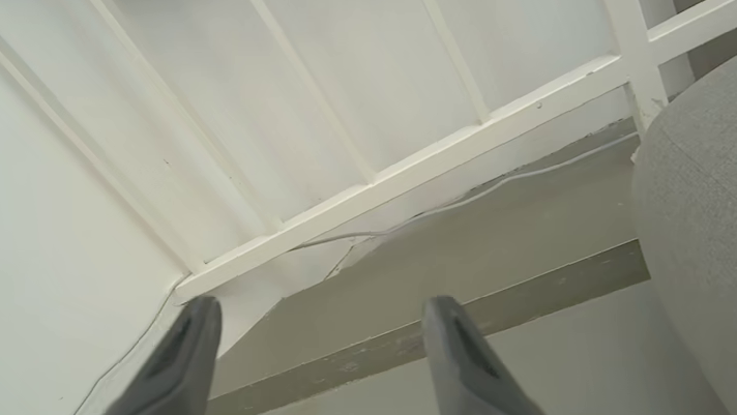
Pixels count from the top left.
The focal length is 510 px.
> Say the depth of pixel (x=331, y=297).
38 inches
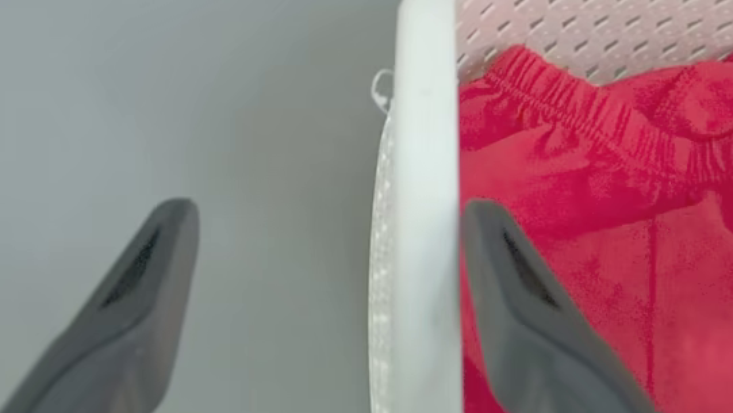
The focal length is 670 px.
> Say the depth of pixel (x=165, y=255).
4 inches
